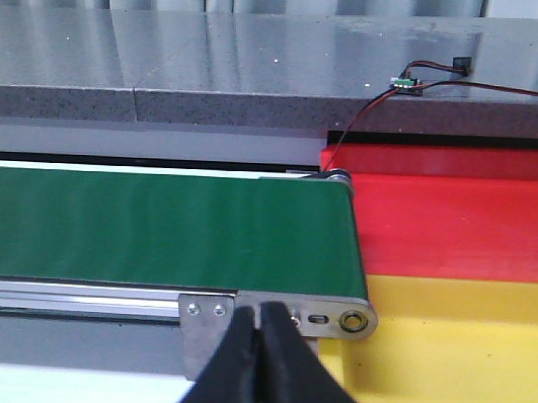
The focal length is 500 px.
Prompt: Depth of the yellow tray at (468, 369) from the viewer?
Response: 32.5 centimeters

Prompt: Relative to my fingertips, how far to the side is the yellow tray at (468, 369)?
Response: Right 13.4 centimeters

Prompt: For alignment with the yellow tray at (468, 369), how much vertical motion in the tool frame does the gripper need?
Response: Down 14.1 centimeters

